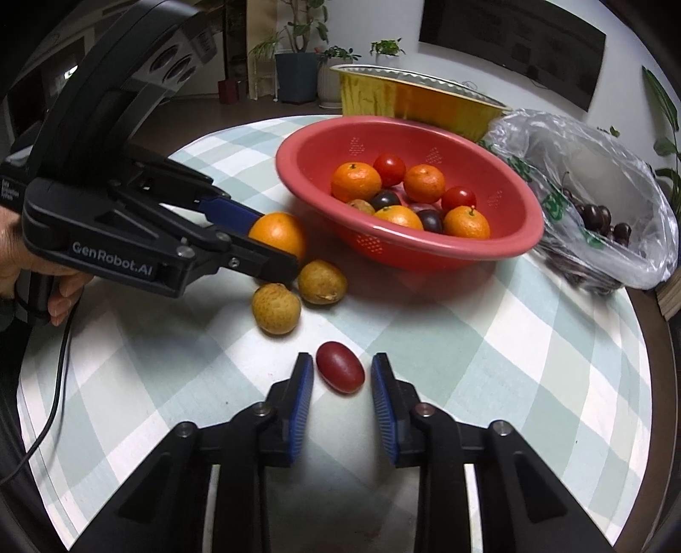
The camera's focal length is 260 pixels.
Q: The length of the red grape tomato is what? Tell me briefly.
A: 1.1 in, roughly.
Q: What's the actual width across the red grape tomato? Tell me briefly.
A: Something like 0.8 in.
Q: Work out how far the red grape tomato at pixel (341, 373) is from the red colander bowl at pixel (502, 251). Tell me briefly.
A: Around 3.8 in.
